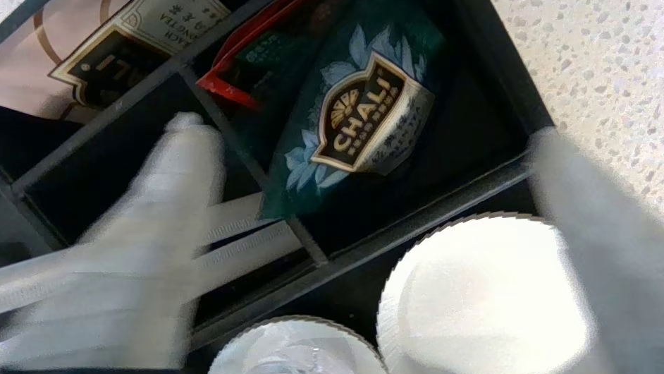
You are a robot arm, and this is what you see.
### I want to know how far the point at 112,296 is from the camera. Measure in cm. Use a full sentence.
The z-distance from the camera to the point at 112,296 is 7 centimeters.

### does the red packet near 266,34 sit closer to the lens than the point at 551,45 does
yes

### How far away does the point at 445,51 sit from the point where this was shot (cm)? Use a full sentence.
The distance between the lens and the point at 445,51 is 18 centimeters.

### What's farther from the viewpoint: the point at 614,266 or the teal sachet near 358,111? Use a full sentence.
Ranking the point at 614,266 and the teal sachet near 358,111 by depth, the farther comes out as the teal sachet near 358,111.

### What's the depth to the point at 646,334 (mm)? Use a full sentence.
The distance from the camera to the point at 646,334 is 75 millimeters.

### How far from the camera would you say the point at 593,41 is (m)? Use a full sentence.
Relative to the camera, the point at 593,41 sits at a depth of 0.18 meters.

